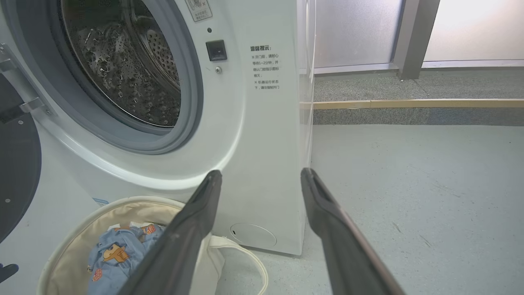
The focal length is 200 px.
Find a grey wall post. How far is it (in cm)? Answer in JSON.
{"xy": [413, 37], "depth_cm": 88.8}
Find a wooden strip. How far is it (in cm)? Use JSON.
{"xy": [409, 104], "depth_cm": 83.8}
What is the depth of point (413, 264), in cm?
45.7
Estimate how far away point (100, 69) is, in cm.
44.8
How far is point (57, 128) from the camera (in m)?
0.41
